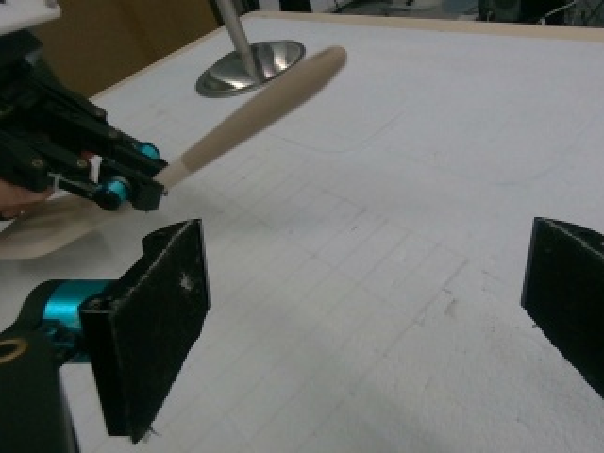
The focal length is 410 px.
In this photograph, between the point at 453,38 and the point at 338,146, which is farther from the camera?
the point at 453,38

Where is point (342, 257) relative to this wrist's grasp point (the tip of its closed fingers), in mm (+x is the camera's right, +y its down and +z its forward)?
(10, 12, 136)

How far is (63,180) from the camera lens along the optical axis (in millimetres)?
249

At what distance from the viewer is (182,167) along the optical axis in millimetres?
253

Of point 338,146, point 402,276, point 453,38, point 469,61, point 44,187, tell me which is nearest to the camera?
point 402,276

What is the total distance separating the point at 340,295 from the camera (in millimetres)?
228

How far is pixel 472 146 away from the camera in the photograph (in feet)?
0.939

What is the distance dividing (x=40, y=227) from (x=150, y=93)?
12.60 inches

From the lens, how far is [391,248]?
24.2 centimetres

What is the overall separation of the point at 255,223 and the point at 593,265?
0.240 m

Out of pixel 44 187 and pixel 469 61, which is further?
pixel 469 61

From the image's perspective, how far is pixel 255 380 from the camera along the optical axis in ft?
0.679

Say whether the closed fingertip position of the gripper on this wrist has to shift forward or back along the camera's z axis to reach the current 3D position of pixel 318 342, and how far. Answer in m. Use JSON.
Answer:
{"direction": "forward", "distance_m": 0.100}

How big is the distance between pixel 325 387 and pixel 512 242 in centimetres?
12.6

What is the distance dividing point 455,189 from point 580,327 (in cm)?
19.3

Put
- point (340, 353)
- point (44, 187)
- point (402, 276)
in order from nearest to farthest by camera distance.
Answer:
1. point (340, 353)
2. point (402, 276)
3. point (44, 187)

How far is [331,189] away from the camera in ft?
0.981

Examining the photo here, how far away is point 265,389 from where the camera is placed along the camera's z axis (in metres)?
0.201

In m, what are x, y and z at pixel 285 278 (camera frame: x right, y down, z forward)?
(-0.009, 0.032, 0.250)

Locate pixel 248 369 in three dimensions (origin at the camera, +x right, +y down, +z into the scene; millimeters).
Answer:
(-27, 74, 213)

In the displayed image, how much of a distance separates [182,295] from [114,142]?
22.5cm

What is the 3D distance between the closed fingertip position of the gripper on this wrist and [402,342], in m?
0.104

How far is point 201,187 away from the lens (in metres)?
0.354

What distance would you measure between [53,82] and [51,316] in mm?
261

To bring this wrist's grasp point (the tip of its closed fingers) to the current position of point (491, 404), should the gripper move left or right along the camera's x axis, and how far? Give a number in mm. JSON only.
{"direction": "right", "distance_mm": 64}

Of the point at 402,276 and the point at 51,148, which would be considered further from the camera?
the point at 51,148

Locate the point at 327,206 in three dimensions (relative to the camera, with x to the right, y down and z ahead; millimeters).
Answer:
(18, -14, 287)
